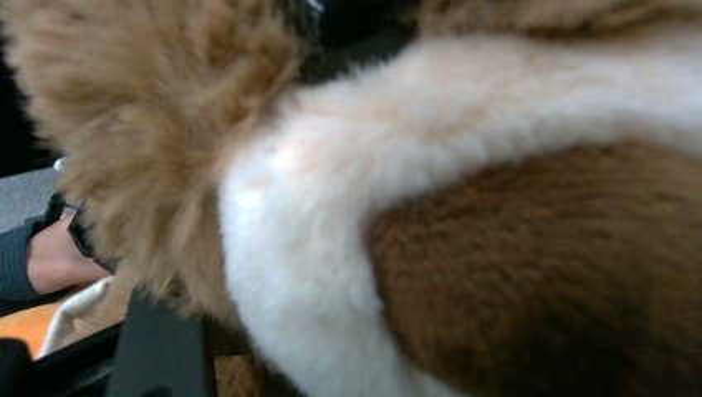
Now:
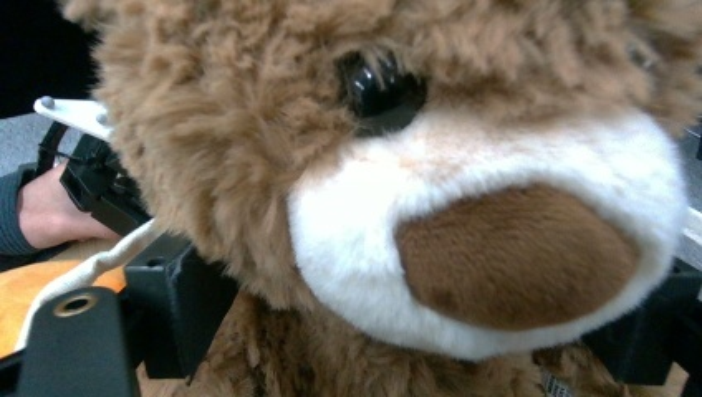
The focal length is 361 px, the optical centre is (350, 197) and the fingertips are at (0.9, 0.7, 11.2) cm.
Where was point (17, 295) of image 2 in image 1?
[26, 333]
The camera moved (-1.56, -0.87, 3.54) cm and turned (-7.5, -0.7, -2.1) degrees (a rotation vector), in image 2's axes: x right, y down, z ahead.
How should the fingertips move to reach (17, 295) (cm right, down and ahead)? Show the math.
Same point in image 1: (26, 333)
Lens distortion: small
With the camera's turn undone = (26, 333) rotated by (7.5, 0.7, 2.1) degrees = (42, 269)
Parallax in y = 269 − 295 = -26 px
Pixels from centre = 269 − 197 = 72 px
Depth = (focal length × move down − pixels from centre × move ahead) / parallax = (361 × (-0.87) − 72 × 3.54) / (-26) = (-314.07 − 254.88) / (-26) = -568.95 / (-26) = 21.9 cm
Right of the camera ≈ -20.4 cm
Down from the camera ≈ 6.0 cm
From the fingertips = (right, down, depth) − fingertips = (-20.4, 6.0, 21.9) − (0.9, 0.7, 11.2) = (-21.3, 5.3, 10.7) cm
Between the fingers? no
